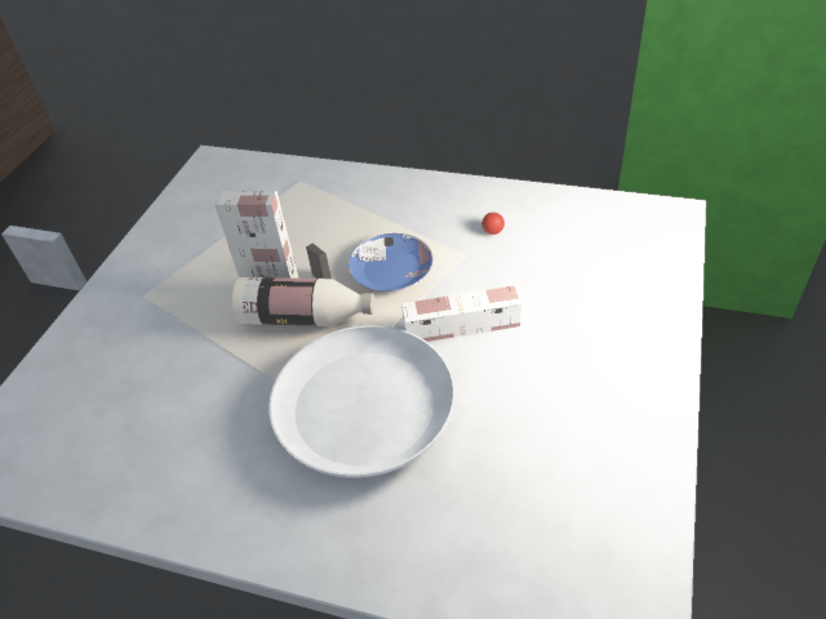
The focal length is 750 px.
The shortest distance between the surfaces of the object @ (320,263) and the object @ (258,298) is 0.03 meters.
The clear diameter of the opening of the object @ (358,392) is 0.23 meters.
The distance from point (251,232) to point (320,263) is 0.12 meters.
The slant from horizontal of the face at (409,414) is 0 deg.
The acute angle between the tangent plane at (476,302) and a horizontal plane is 0 deg.
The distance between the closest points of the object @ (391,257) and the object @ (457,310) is 0.06 meters.
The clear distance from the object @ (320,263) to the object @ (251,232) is 0.03 meters.
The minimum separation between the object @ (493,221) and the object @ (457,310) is 0.16 meters.
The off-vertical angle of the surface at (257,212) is 1 deg.
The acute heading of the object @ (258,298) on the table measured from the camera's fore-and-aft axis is 80 deg.
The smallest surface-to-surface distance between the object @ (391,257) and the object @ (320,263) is 0.03 meters.
